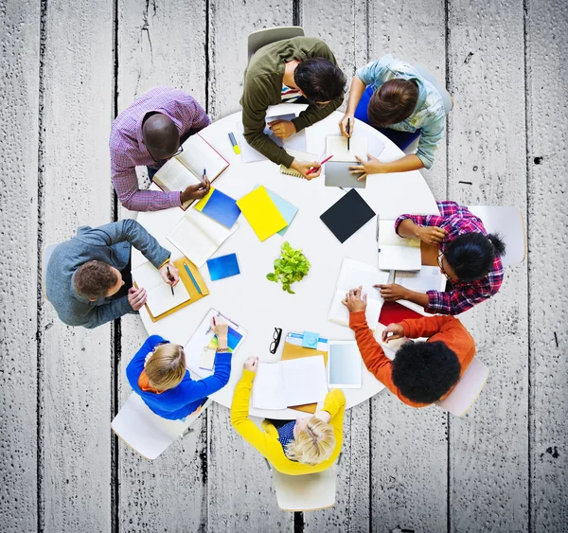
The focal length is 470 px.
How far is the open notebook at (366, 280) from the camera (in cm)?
202.1
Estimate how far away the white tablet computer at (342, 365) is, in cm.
201.6
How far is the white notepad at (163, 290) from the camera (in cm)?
202.3
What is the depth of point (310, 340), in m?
1.999
